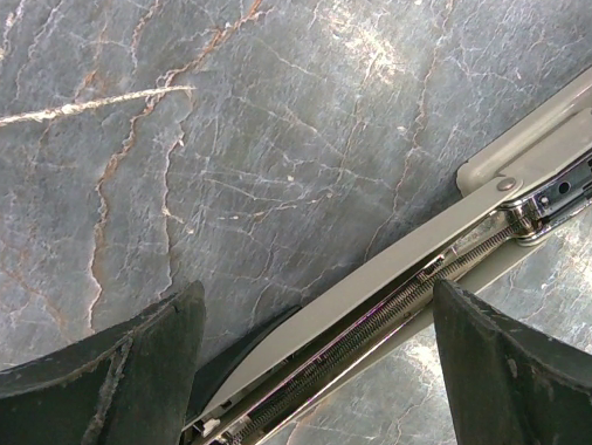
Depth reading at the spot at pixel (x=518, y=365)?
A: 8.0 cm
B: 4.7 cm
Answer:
A
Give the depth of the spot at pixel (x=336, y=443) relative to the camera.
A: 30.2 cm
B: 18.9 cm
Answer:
B
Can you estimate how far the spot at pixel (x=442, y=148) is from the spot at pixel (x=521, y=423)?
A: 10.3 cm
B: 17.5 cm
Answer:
A
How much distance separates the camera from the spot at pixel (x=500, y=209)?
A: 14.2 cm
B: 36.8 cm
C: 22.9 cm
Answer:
A
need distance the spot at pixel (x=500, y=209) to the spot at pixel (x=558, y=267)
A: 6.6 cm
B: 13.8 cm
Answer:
A
